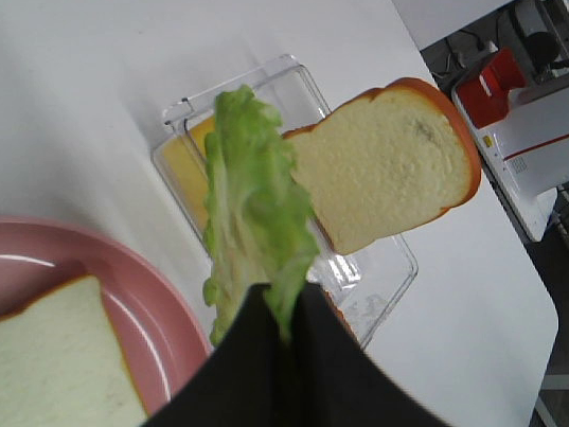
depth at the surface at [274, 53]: 44.9 centimeters
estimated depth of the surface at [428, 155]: 34.3 centimeters
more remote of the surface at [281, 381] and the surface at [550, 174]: the surface at [550, 174]
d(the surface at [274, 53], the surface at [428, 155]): 17.9 centimeters
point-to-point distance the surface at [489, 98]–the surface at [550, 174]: 33.9 centimeters
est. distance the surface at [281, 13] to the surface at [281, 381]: 42.7 centimeters
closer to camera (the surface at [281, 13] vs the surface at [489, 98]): the surface at [281, 13]
